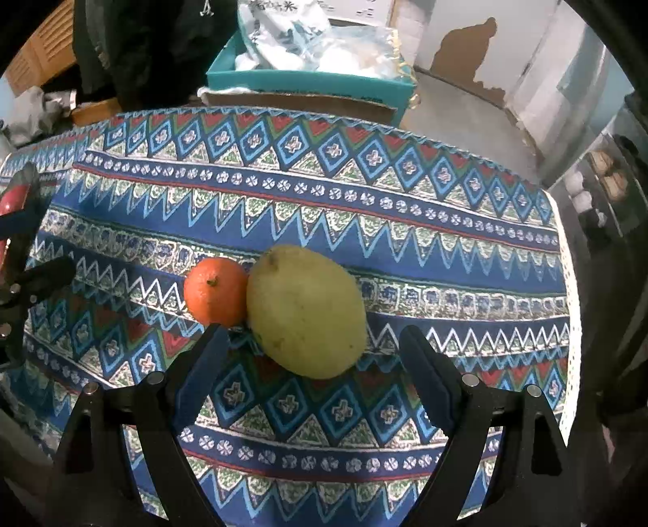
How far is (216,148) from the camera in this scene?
0.21 meters

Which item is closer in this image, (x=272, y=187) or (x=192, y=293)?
(x=192, y=293)

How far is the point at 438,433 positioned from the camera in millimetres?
138

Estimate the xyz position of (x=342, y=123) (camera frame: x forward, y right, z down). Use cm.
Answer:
(21.0, 2.7, -13.1)

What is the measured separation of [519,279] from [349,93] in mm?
360

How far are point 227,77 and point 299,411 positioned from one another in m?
0.44

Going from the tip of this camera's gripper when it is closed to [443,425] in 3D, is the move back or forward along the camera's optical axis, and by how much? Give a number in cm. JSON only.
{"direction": "back", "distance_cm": 6.9}

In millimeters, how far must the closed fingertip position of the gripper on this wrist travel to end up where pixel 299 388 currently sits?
54

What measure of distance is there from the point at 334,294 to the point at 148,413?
9.5 centimetres

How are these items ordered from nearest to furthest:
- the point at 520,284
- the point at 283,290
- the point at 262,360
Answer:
the point at 283,290 → the point at 262,360 → the point at 520,284

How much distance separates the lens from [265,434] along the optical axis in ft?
0.44

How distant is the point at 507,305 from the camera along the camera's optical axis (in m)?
0.17

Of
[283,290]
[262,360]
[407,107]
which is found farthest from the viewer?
[407,107]

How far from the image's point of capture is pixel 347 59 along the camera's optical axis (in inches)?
12.73

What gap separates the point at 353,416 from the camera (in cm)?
14.5

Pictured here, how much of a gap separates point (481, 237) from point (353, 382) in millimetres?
174

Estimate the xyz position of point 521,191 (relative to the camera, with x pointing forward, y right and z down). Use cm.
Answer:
(19.9, 23.3, -7.9)

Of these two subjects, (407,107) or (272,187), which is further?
(407,107)

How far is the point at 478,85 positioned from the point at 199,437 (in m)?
1.85

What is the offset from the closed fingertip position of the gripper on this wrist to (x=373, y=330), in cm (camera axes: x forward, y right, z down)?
(4.1, 4.2, 1.2)

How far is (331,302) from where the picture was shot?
0.391ft

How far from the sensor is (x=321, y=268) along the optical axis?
0.13 m

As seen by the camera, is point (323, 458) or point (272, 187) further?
point (272, 187)

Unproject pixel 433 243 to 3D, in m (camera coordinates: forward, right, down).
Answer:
(0.196, 0.102, -0.016)

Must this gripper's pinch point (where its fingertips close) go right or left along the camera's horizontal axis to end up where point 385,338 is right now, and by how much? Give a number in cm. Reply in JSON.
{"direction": "right", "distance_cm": 5.0}

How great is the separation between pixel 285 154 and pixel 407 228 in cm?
12.4

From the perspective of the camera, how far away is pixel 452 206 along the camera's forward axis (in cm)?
20.4
